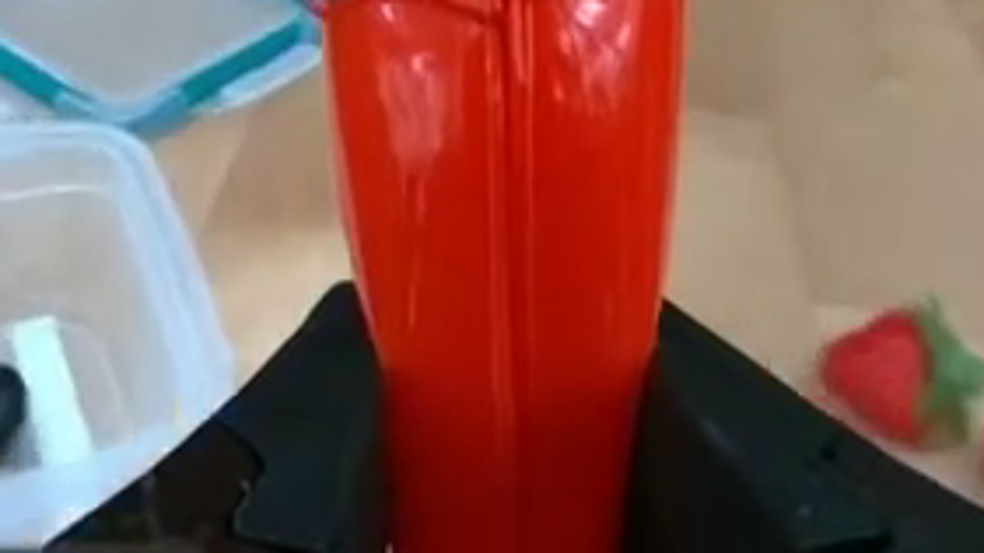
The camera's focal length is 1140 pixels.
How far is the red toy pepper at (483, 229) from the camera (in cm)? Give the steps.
True span ≈ 2.3 cm
Opposite edges: (349, 214), (662, 249)
Span in pixels = √((662 − 349)² + (249 − 214)²) = 315 px
Depth = focal length × true span ÷ span in pixels = 1140 × 2.3 ÷ 315 = 8.3 cm
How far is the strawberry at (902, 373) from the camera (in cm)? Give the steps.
True span ≈ 3.7 cm
Opposite edges: (862, 325), (958, 441)
Span in pixels = √((958 − 862)² + (441 − 325)²) = 151 px
Depth = focal length × true span ÷ span in pixels = 1140 × 3.7 ÷ 151 = 27.9 cm
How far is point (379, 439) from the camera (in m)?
0.084
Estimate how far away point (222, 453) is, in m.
0.071
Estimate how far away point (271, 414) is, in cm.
7.6
